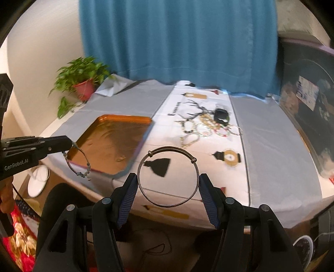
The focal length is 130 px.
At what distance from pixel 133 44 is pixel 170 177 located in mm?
750

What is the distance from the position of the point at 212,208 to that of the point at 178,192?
19.0 cm

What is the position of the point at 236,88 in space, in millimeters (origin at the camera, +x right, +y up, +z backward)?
(374, 282, -581)

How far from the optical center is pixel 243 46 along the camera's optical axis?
0.410 m

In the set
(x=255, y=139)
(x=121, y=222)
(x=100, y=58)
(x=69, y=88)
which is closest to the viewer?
(x=121, y=222)

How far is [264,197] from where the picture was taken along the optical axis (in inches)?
8.32

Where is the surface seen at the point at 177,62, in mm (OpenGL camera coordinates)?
(58, 461, -653)

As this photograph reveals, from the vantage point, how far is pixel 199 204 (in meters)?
0.231

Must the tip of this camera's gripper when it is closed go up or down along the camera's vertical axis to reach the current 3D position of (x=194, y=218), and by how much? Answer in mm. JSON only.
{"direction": "down", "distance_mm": 114}

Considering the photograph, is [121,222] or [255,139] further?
[255,139]

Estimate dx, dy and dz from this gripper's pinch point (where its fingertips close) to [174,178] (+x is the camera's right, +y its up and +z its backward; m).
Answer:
(0.015, -0.046, -0.150)

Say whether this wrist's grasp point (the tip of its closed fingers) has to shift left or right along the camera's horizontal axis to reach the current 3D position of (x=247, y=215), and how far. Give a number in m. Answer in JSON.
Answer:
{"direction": "right", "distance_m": 0.049}

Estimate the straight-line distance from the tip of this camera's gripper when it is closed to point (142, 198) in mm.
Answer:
169

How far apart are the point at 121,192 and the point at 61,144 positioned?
13.0cm

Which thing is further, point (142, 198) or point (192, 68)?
point (192, 68)

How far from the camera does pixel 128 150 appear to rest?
353 millimetres

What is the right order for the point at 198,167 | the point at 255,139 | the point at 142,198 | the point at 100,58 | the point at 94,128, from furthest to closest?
1. the point at 100,58
2. the point at 94,128
3. the point at 255,139
4. the point at 198,167
5. the point at 142,198

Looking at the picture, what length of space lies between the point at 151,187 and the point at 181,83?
69.1 cm

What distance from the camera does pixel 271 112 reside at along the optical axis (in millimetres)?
483

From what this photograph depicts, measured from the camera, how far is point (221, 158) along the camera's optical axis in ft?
1.026

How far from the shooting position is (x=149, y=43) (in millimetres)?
609

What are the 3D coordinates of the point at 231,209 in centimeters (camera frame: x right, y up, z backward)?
(3.8, -4.1, -6.3)

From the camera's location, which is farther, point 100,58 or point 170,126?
point 100,58

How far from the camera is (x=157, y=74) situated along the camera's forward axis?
72.7cm

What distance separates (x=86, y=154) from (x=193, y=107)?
443mm

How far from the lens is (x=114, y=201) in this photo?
7.3cm

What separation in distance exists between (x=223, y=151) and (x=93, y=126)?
472 millimetres
